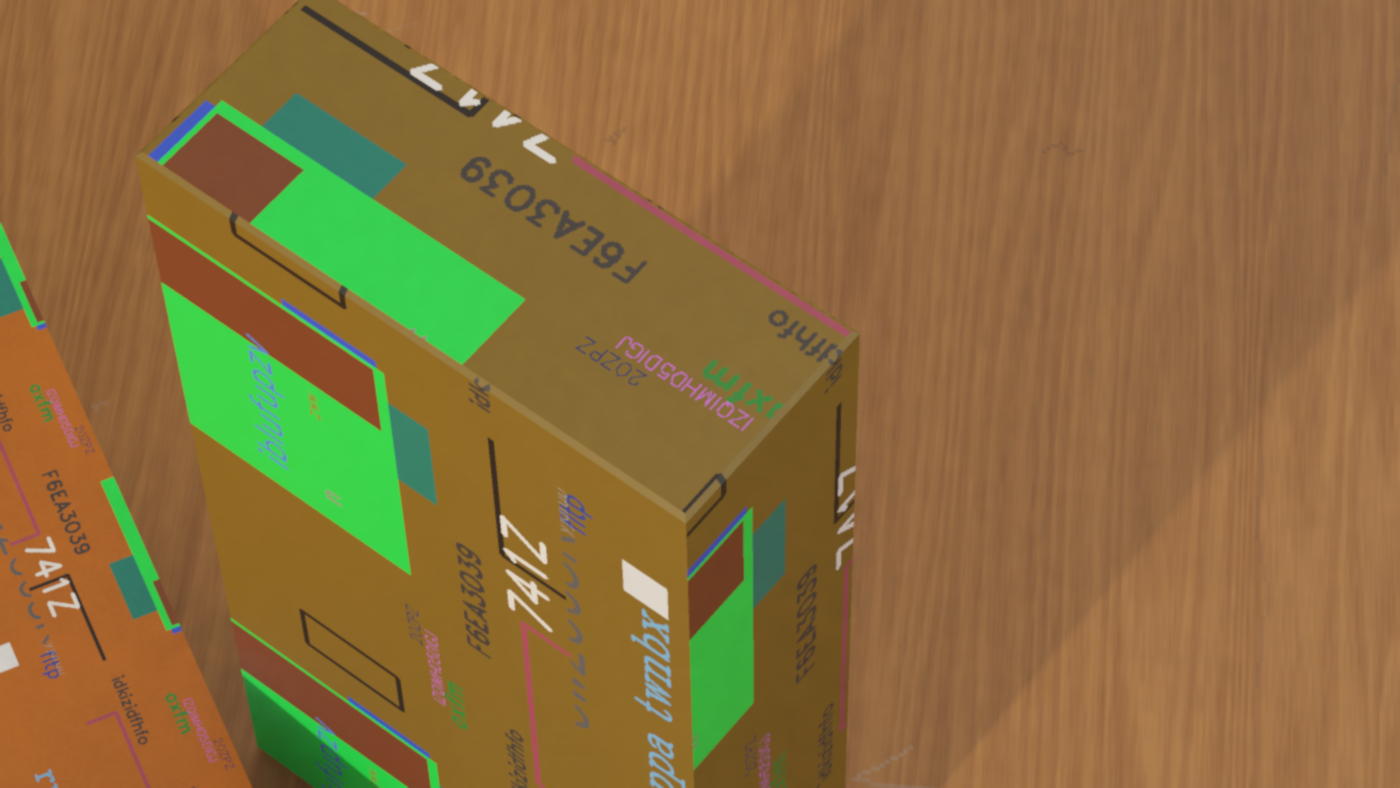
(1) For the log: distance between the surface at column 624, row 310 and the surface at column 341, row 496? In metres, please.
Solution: Approx. 0.075 meters.
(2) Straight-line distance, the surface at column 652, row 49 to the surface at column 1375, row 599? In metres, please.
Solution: Approx. 0.178 meters.
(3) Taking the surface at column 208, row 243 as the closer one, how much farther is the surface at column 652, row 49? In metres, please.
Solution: Approx. 0.224 meters.
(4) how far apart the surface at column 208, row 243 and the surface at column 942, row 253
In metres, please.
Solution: Approx. 0.228 meters.
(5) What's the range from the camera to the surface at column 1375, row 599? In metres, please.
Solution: Approx. 0.773 meters.
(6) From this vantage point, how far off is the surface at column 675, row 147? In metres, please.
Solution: Approx. 0.829 meters.
